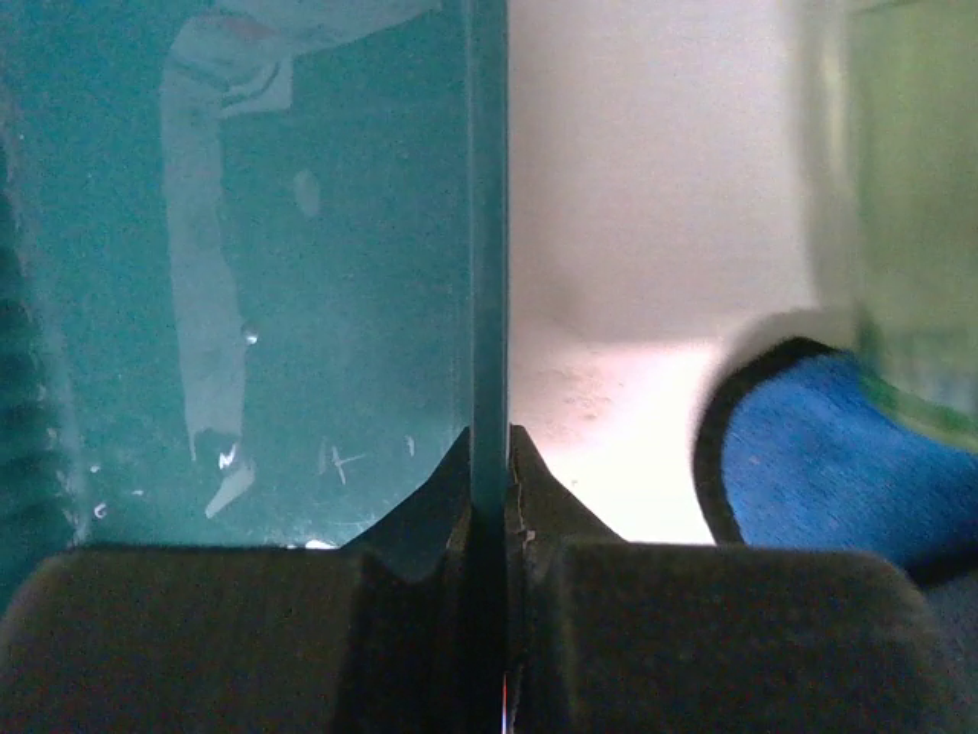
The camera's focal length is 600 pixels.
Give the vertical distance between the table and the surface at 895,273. 4.3 cm
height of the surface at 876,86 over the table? 3.3 cm
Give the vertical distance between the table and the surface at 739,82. 0.0 cm
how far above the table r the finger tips 3.6 cm
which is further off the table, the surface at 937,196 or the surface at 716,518 the surface at 937,196
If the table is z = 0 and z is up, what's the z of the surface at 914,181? 4.5 cm
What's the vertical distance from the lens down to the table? 17.4 cm
